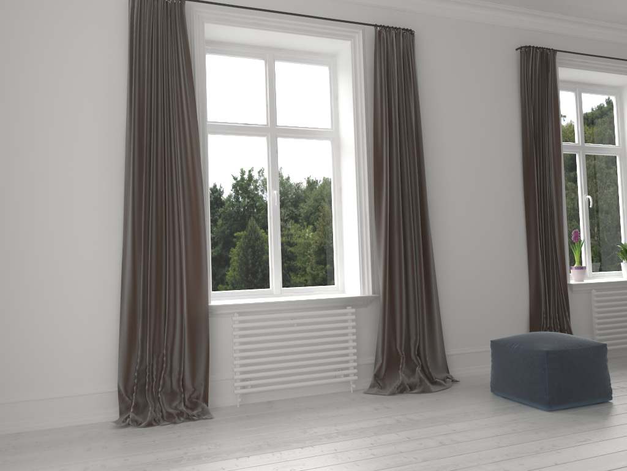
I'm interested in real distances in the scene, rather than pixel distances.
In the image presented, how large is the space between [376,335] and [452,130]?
5.76 feet

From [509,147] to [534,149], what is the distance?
236 millimetres

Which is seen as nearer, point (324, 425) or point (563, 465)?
point (563, 465)

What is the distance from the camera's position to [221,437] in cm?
295

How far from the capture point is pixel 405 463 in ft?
8.15

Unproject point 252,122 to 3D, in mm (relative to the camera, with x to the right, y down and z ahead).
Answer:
(-468, -864, 4175)

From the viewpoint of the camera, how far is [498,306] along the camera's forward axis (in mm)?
4452

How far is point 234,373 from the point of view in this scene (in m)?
3.65

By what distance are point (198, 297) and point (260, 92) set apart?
171 cm

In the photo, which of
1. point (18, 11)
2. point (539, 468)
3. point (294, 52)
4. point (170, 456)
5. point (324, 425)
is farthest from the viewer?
point (294, 52)

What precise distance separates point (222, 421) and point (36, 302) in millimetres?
1327

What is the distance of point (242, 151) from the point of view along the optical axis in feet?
13.6

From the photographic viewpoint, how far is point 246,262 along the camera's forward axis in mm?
4097

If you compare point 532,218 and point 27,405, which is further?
point 532,218

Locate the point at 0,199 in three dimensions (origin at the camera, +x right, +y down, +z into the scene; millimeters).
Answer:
(-1858, -217, 3227)

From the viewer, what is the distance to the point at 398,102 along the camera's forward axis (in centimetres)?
413

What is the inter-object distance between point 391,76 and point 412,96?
0.22 m

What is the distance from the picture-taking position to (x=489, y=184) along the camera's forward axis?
4.49 metres

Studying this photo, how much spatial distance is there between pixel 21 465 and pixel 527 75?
451 cm

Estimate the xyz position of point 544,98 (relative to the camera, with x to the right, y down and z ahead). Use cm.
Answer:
(197, -117, 463)

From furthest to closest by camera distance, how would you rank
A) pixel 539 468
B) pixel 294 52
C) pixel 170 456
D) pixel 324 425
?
pixel 294 52 > pixel 324 425 > pixel 170 456 > pixel 539 468

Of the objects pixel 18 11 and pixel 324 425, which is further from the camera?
pixel 18 11

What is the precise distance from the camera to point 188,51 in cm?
359
